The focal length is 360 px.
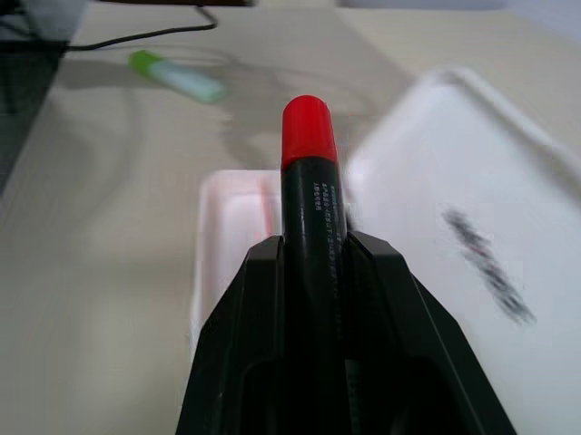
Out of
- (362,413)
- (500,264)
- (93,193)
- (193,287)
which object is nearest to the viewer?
(362,413)

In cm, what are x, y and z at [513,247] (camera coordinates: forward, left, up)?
(14.2, -9.2, -1.2)

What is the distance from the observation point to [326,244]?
0.282ft

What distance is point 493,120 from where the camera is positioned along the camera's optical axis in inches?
6.42

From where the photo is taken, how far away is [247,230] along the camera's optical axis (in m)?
0.219

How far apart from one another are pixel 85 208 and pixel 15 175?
2.41 inches

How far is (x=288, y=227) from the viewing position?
3.72 inches

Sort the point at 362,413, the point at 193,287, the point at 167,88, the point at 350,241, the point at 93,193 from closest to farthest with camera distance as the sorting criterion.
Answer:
the point at 362,413 < the point at 350,241 < the point at 193,287 < the point at 93,193 < the point at 167,88

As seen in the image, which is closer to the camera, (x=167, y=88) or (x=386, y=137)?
(x=386, y=137)

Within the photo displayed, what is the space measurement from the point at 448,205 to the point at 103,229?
192 millimetres

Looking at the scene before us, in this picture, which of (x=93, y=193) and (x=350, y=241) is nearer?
(x=350, y=241)

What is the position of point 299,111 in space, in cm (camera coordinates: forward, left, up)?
(12.1, -0.5, 3.6)

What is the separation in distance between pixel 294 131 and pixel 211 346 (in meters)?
0.075

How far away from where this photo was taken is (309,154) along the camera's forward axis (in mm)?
107

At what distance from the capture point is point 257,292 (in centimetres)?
6.8

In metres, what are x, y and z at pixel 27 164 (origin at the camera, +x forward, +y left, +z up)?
(0.247, 0.179, 0.037)

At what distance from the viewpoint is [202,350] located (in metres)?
0.062

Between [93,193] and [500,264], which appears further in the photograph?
[93,193]

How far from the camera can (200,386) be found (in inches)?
2.26

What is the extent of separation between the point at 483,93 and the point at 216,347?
175 millimetres

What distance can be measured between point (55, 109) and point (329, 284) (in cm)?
32.3

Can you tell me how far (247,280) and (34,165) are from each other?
0.248 m

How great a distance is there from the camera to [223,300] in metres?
0.071
